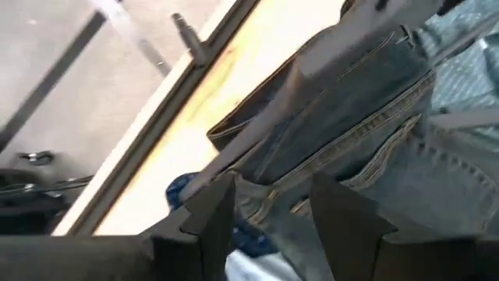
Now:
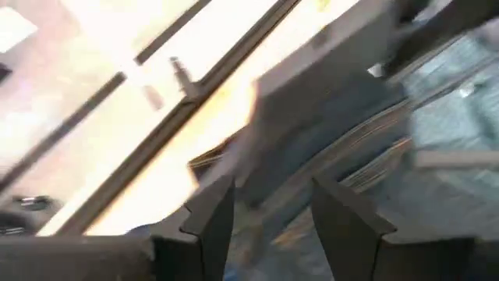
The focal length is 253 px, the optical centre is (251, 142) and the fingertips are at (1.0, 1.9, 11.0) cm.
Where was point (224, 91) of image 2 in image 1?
[233, 49]
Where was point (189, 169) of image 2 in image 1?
[207, 137]
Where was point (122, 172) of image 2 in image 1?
[140, 145]
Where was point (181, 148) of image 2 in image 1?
[196, 115]
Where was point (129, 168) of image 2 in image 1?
[146, 139]
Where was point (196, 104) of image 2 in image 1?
[206, 67]
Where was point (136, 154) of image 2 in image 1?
[152, 124]
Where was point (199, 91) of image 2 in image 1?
[208, 52]
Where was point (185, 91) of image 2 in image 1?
[193, 53]
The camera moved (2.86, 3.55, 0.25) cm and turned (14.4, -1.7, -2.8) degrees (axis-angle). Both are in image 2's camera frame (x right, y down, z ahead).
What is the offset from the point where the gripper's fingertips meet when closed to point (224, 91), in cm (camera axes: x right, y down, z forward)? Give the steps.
Same point in image 1: (233, 49)
Lens distortion: small
With the camera's turn undone = (233, 49) rotated by (-14.4, 1.7, 2.8) degrees = (244, 116)
Parallax in y = 116 − 91 = 25 px
Pixels from centre = 116 − 142 = -26 px
Depth = (focal length × move down − pixels from centre × move ahead) / parallax = (253 × 3.55 − (-26) × 0.25) / 25 = (898.15 − (-6.5)) / 25 = 904.65 / 25 = 36.2 cm
Right of the camera = (x − centre x) × depth / focal length = (224 − 251) × 36.2 / 253 = -3.9 cm
Down from the camera = (y − centre y) × depth / focal length = (91 − 142) × 36.2 / 253 = -7.3 cm
Offset = (right, down, depth) − fingertips = (-3.9, -7.3, 36.2) − (1.0, 1.9, 11.0) = (-4.9, -9.2, 25.2) cm
Between the fingers? no
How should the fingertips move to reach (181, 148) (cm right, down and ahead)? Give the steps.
Same point in image 1: (196, 115)
Lens distortion: small
With the camera's turn undone = (196, 115) rotated by (-14.4, 1.7, 2.8) degrees = (203, 176)
Parallax in y = 176 − 148 = 28 px
Pixels from centre = 176 − 142 = 34 px
Depth = (focal length × move down − pixels from centre × move ahead) / parallax = (253 × 3.55 − 34 × 0.25) / 28 = (898.15 − 8.5) / 28 = 889.65 / 28 = 31.8 cm
Right of the camera = (x − centre x) × depth / focal length = (181 − 251) × 31.8 / 253 = -8.8 cm
Down from the camera = (y − centre y) × depth / focal length = (148 − 142) × 31.8 / 253 = 0.8 cm
Offset = (right, down, depth) − fingertips = (-8.8, 0.8, 31.8) − (1.0, 1.9, 11.0) = (-9.8, -1.1, 20.8) cm
Between the fingers? no
